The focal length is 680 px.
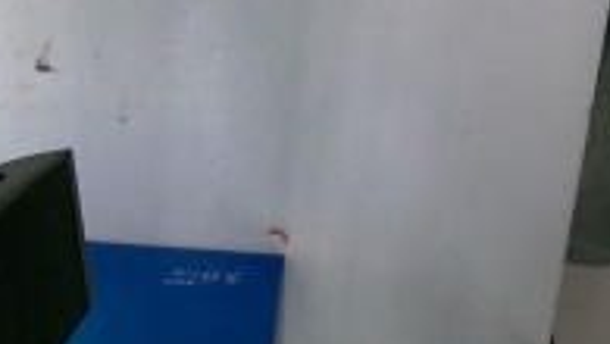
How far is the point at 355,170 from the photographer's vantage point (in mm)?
331

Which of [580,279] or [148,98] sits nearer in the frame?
[148,98]

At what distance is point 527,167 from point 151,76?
7.30 inches

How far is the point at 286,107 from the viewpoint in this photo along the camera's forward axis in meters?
0.323

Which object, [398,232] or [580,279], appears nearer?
[398,232]

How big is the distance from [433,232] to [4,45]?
0.726 ft

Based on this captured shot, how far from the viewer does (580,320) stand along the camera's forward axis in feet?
3.691

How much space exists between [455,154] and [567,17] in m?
0.083

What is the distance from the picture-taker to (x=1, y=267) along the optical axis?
0.253 feet

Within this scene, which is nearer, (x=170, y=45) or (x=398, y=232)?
(x=170, y=45)

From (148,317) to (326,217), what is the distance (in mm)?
101

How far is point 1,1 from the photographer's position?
12.24 inches

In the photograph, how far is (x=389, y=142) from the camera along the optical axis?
12.85 inches

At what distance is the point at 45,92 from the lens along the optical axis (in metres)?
0.323

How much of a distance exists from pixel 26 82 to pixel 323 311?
7.18 inches

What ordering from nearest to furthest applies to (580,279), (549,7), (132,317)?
(132,317), (549,7), (580,279)

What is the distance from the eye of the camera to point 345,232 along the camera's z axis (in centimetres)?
34.1

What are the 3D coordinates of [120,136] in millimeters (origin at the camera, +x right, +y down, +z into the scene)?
(-87, -17, 328)

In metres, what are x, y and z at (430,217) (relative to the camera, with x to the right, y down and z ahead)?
(0.063, 0.023, 0.338)

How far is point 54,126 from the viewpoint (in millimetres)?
328

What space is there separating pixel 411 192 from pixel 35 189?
10.41 inches

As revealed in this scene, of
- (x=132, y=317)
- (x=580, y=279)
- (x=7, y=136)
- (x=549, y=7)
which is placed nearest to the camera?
(x=132, y=317)

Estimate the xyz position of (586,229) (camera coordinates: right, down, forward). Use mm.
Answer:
(180, 37, 424)
